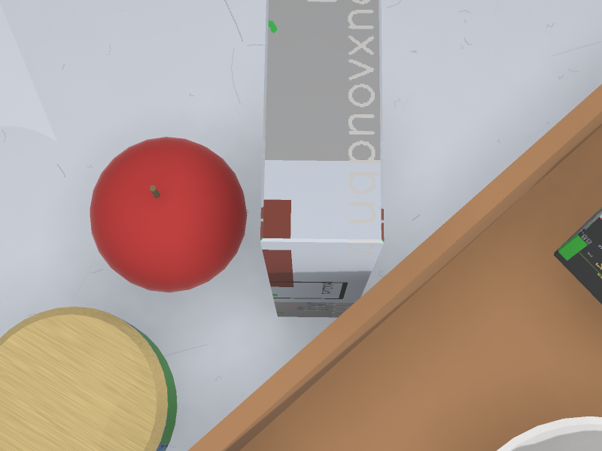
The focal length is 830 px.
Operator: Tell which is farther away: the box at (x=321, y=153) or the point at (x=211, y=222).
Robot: the point at (x=211, y=222)
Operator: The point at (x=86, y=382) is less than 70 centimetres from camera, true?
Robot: yep
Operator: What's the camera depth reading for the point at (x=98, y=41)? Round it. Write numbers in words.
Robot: forty-three centimetres
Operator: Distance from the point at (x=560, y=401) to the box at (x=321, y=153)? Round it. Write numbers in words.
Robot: twenty-one centimetres
